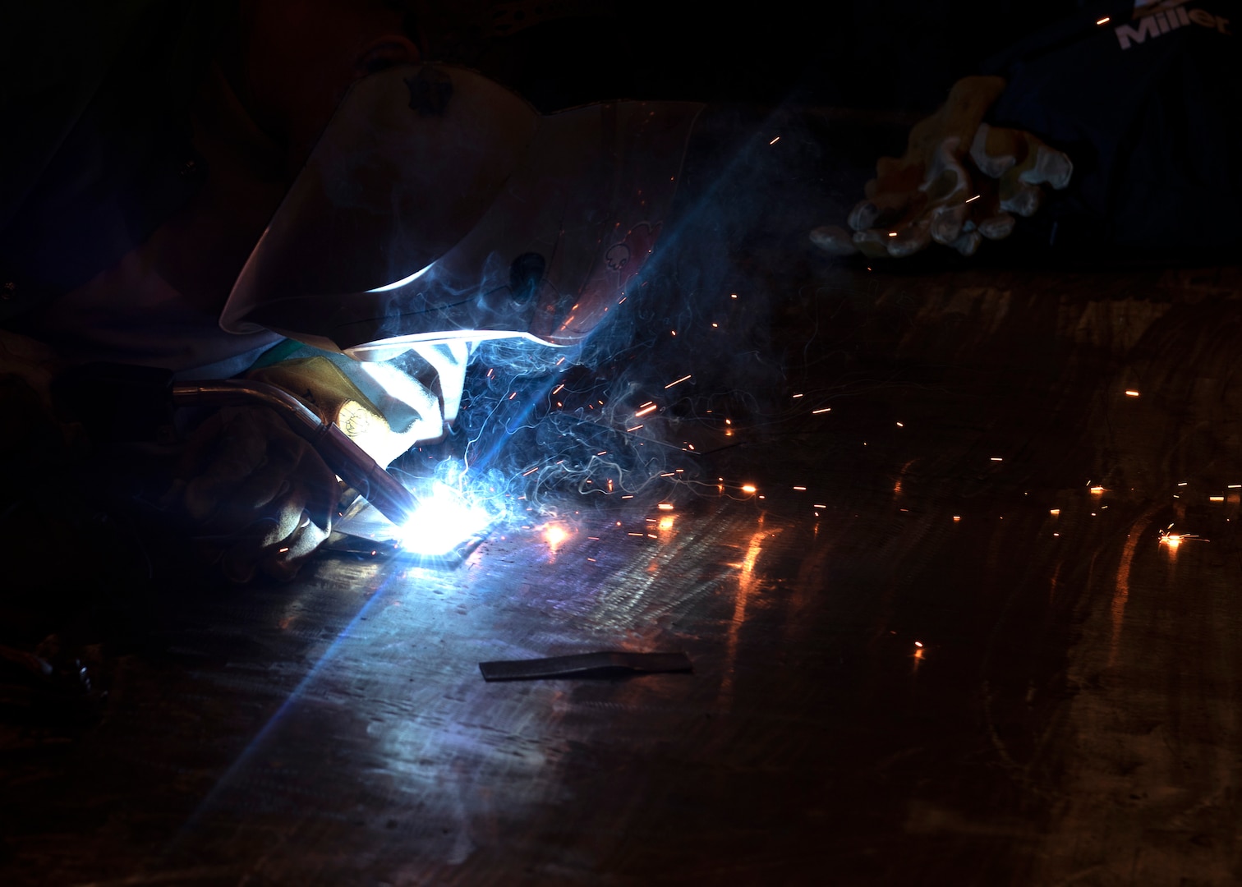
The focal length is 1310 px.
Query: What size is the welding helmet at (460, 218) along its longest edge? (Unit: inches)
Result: About 10.7 in.
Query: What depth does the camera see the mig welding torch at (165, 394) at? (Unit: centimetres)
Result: About 81.3 cm.
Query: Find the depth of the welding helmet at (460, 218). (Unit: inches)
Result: About 30.5 in.
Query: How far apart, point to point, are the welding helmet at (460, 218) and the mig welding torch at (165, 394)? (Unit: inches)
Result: About 8.5 in.
